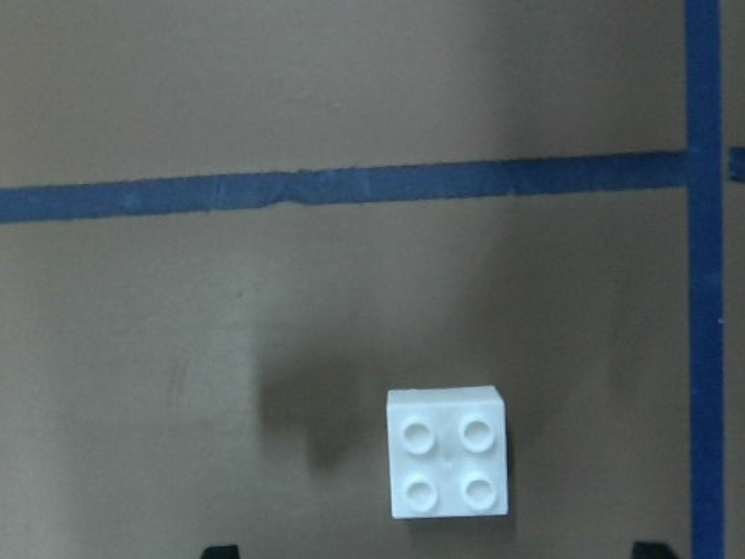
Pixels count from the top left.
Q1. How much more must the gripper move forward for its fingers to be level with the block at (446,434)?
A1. 2.2 centimetres

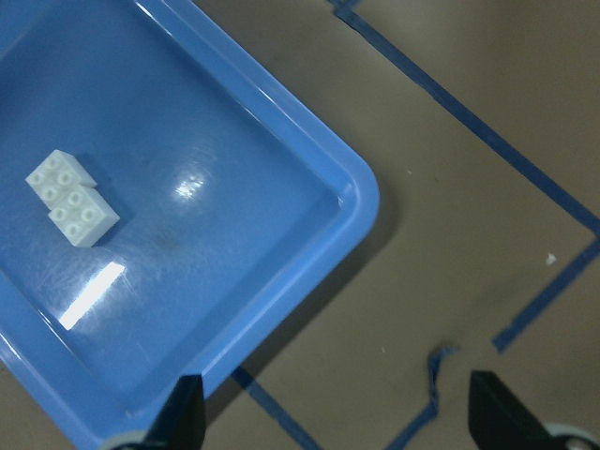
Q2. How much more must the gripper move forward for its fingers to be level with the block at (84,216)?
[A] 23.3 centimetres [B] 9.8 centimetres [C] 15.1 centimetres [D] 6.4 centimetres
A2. [C] 15.1 centimetres

